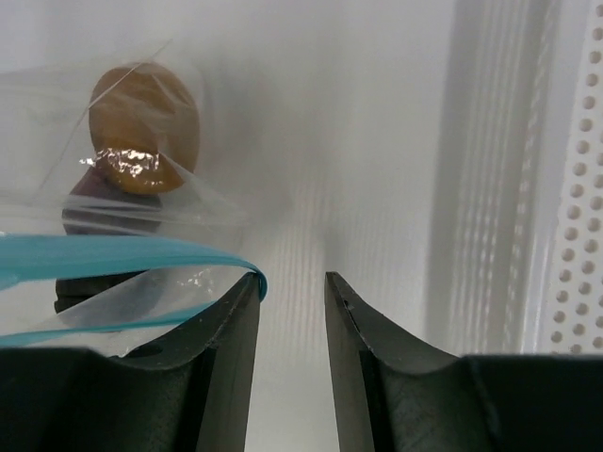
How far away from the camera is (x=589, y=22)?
19.4 centimetres

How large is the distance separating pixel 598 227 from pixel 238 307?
207 millimetres

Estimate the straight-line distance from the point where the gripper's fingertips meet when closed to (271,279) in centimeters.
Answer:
9.6

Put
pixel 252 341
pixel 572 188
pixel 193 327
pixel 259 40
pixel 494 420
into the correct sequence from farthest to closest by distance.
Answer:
pixel 259 40 → pixel 572 188 → pixel 252 341 → pixel 193 327 → pixel 494 420

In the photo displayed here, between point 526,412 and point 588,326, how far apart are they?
0.228 metres

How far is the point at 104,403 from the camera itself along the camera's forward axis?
3.5 cm

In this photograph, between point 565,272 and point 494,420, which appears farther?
point 565,272

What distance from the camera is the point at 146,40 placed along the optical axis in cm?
25.0

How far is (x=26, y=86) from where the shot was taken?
10.67 inches

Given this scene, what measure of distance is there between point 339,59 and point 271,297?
156 mm

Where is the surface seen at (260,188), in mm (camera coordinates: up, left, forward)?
(26, 27, 240)

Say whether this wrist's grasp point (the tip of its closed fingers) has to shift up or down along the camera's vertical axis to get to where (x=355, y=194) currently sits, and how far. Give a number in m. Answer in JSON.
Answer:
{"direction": "up", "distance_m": 0.042}

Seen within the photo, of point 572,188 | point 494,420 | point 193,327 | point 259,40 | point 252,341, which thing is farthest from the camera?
point 259,40

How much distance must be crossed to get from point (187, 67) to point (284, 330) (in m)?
0.187

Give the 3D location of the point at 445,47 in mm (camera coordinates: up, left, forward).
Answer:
(106, -84, 213)

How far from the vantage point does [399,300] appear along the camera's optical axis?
8.97 inches

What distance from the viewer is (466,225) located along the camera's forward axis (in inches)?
8.55

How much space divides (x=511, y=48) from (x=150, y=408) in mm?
245

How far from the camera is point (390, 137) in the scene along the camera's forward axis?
22.2 centimetres

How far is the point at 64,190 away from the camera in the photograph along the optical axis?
267mm

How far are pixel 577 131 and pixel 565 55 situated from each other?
4.2 cm

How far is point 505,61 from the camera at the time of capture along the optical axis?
0.679ft

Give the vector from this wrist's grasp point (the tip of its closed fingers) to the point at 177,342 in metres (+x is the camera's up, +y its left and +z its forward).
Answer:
(-0.004, 0.023, -0.070)

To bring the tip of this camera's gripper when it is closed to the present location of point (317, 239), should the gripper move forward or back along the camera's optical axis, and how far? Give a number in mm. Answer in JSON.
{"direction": "forward", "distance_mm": 86}

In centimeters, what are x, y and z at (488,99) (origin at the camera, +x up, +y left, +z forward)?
(7.5, -10.7, 21.0)

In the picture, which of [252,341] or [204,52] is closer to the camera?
[252,341]

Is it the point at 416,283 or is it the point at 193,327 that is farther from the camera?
the point at 416,283
